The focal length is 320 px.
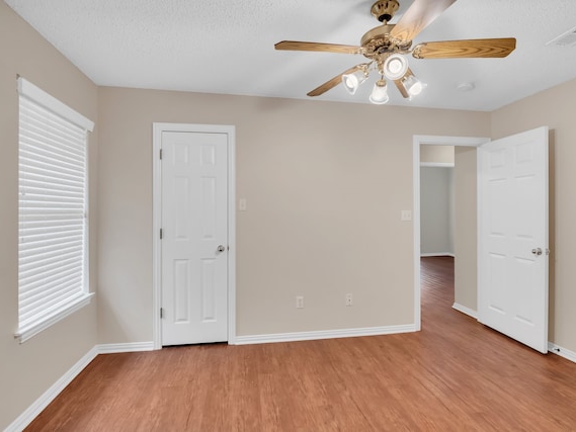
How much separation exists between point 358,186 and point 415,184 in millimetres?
635

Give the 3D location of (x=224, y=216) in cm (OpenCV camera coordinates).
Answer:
(-60, 0, 305)

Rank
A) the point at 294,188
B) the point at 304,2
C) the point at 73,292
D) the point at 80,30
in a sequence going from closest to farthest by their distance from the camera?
the point at 304,2 → the point at 80,30 → the point at 73,292 → the point at 294,188

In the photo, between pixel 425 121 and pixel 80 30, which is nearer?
pixel 80 30

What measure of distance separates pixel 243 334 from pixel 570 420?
96.7 inches

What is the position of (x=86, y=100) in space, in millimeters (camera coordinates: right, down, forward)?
(-1667, -958, 2685)

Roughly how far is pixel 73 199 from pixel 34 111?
2.35 feet

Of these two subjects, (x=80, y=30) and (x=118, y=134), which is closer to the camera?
(x=80, y=30)

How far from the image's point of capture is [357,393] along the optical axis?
2216mm

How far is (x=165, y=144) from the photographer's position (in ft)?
9.75

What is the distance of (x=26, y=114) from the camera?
77.7 inches

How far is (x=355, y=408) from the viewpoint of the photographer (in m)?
2.05

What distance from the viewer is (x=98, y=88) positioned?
2.89 metres

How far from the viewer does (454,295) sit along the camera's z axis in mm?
4555

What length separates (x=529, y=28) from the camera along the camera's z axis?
6.19 ft

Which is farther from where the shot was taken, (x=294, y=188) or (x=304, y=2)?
(x=294, y=188)

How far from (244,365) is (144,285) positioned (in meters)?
1.17

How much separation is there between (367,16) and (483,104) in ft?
7.22

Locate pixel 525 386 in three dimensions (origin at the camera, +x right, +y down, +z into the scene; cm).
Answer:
(173, 124, 224)

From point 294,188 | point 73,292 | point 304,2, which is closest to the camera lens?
point 304,2

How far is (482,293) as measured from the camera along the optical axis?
347cm

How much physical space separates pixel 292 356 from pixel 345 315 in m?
0.74

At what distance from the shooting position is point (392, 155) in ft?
10.9
